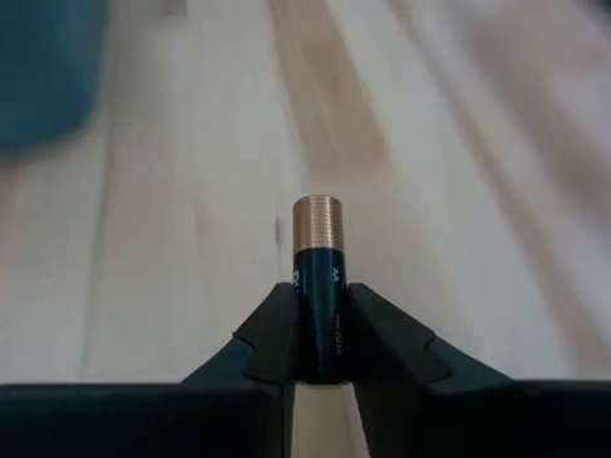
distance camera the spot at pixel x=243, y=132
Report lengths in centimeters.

20.5 cm

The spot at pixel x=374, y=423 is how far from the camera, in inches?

3.1 in

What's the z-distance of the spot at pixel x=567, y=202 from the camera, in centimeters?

17.5 cm

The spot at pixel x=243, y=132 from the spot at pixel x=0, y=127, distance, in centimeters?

11.5 cm

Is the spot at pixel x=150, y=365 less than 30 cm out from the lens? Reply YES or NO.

YES

